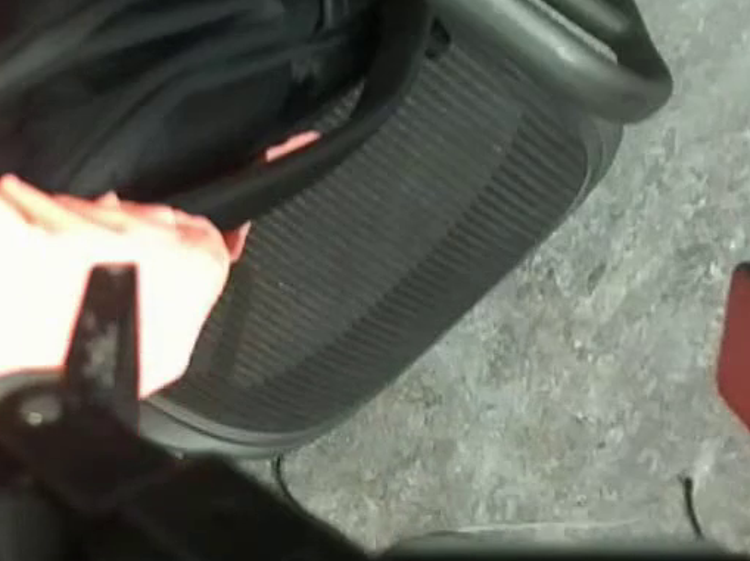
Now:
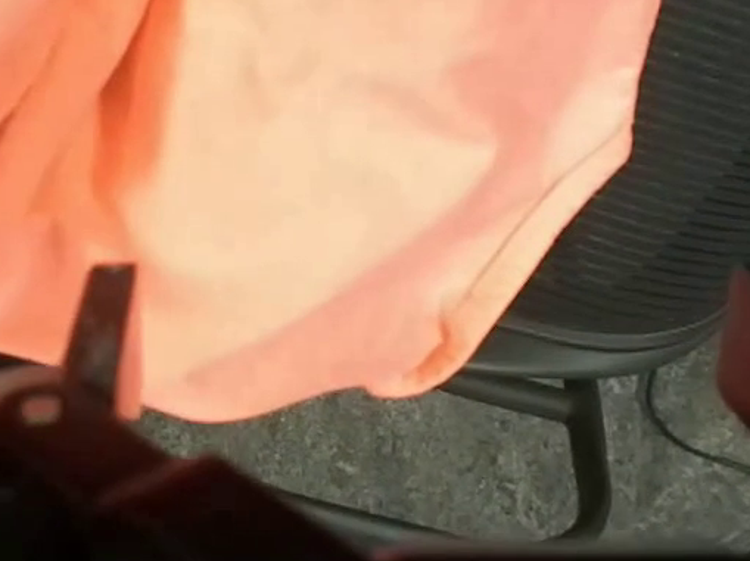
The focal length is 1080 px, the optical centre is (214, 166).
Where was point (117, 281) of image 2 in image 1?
on the gripper
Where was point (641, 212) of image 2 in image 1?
[279, 338]
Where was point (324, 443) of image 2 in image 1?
hidden
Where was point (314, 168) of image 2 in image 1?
out of view
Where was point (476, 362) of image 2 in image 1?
hidden
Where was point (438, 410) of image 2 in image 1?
hidden
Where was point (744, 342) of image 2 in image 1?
on the gripper
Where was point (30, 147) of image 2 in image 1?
out of view
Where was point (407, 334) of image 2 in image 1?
out of view
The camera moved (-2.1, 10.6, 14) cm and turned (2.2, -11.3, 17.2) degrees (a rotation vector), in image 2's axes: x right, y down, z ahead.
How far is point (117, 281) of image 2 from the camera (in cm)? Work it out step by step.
In image 1: it moves with the camera, so can't triangulate
Estimated depth ≈ 14.7 cm
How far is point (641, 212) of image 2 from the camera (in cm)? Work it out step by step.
In image 1: (279, 338)
Lens distortion: small
With the camera's turn undone = (279, 338) rotated by (-2.2, 11.3, -17.2) degrees = (554, 327)
Shift in y = 327 − 212 = 115 px
Pixels from centre = 327 − 166 = 161 px
Depth = (focal length × move down − pixels from centre × move ahead) ÷ shift = (1080 × 10.6 − 161 × 14) ÷ 115 = (11448 − 2254) ÷ 115 = 9194 ÷ 115 = 79.9 cm
